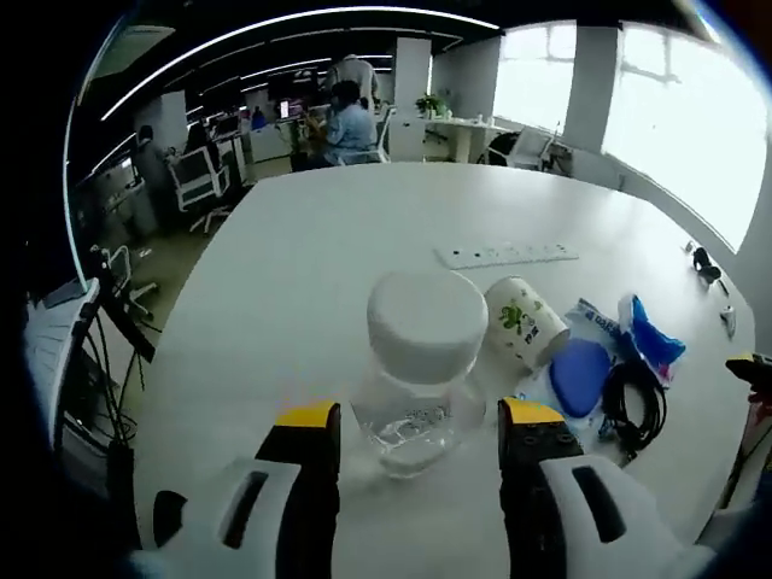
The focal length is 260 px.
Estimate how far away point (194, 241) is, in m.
1.774
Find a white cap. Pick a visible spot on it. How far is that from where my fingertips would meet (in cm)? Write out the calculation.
Where the fingertips would meet: pixel (405, 395), depth ≈ 12.4 cm
White cap: pixel (427, 319), depth ≈ 6.0 cm
Ahead = object depth - fingertip depth = 6.0 - 12.4 = -6.4 cm
Right of the fingertips ≈ 0.7 cm
Down from the fingertips ≈ -4.5 cm
Straight-line distance = √(ahead² + right² + down²) = √((-6.4)² + 0.7² + (-4.5)²) = 7.9 cm
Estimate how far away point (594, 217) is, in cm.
60.1
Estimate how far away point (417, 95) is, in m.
4.092
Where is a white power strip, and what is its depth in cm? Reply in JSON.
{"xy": [456, 258], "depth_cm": 38.3}
